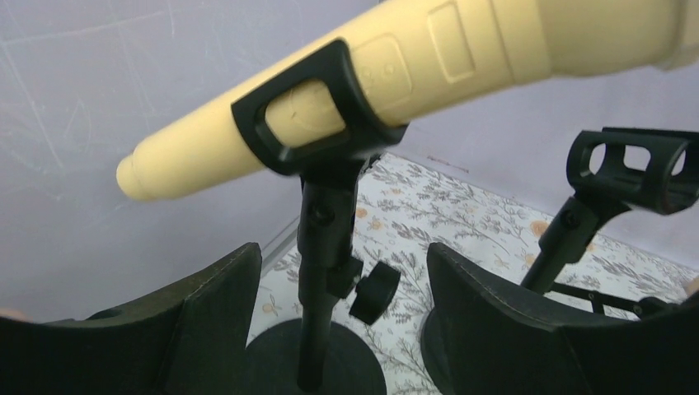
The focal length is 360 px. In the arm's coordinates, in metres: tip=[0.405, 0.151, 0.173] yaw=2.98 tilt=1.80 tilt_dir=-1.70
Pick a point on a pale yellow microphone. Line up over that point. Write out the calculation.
Pale yellow microphone: pixel (440, 51)
Spot straight below the gripper: (346, 245)
Error right in the picture ≈ 0.012 m
Error up in the picture ≈ -0.018 m, ignoring height (the point only appears above the landing spot because of the viewpoint)
Picture right, in the arm's axes = (cos(yaw), sin(yaw)) = (cos(2.98), sin(2.98)) = (-0.987, 0.161)
Picture up, in the arm's axes = (-sin(yaw), cos(yaw)) = (-0.161, -0.987)
Move = error right × picture right + error up × picture up = 0.012 × (-0.987, 0.161) + (-0.018) × (-0.161, -0.987) = (-0.009, 0.020) m
Goal = tip + move = (0.405, 0.151) + (-0.009, 0.020) = (0.396, 0.171) m
Length of the move = √((-0.009)² + 0.020²) = 0.022 m
Already lined up (within 0.02 m)? 0.022 ≥ 0.02, so no
